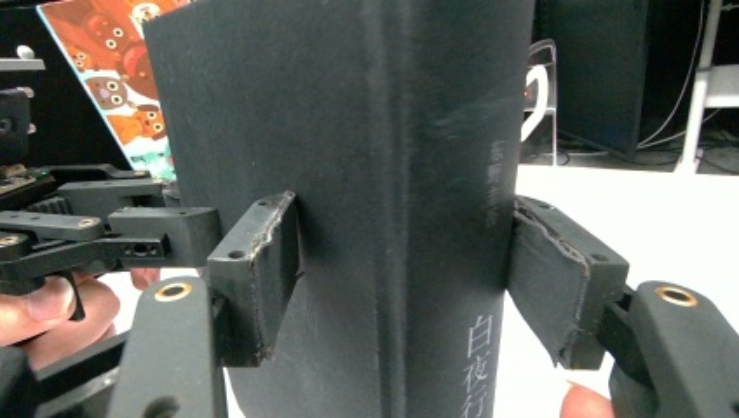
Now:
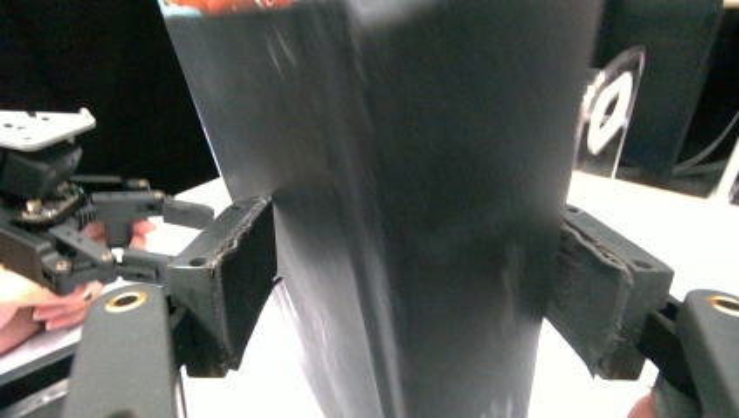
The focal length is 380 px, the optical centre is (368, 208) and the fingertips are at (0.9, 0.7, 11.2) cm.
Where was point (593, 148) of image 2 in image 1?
[523, 136]
